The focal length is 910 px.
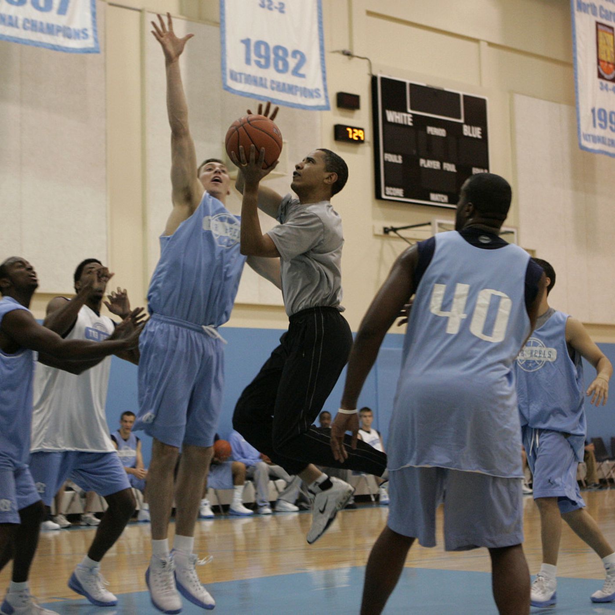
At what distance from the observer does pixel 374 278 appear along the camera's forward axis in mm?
14773

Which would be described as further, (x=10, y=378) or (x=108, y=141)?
(x=108, y=141)

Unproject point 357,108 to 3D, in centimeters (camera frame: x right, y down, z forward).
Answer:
(80, -321, 1469)

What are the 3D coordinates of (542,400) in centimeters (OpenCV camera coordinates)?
(134, 53, 518)

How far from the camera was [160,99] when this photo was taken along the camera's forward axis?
1297 cm

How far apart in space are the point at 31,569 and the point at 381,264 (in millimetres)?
9176

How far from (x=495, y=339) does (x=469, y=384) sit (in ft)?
0.67

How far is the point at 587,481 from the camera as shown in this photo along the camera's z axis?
15.8 meters

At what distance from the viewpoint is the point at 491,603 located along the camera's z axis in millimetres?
4754

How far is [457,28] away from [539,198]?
3.41 m

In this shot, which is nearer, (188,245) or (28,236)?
(188,245)

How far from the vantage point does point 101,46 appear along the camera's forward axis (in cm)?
1252

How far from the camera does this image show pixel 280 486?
1248 cm

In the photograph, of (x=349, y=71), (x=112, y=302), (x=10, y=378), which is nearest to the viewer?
(x=10, y=378)

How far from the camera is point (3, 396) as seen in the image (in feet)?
13.7

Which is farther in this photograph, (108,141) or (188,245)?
(108,141)

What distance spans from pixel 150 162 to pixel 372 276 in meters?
4.12

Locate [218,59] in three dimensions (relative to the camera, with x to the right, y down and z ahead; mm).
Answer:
(-1320, -3679, 13508)

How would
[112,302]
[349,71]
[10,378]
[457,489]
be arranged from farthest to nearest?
[349,71]
[112,302]
[10,378]
[457,489]

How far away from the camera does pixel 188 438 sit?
4668 millimetres

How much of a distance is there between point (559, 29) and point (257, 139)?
15136mm

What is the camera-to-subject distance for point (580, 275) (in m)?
17.1

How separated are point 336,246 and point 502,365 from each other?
1504mm
